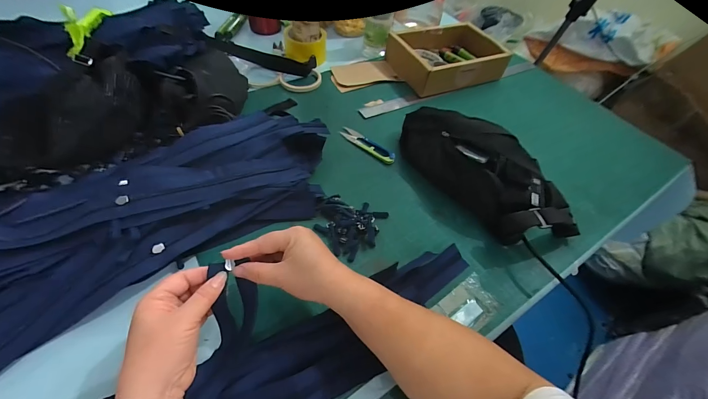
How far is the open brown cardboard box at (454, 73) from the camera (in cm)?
72.0
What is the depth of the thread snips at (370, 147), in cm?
55.8
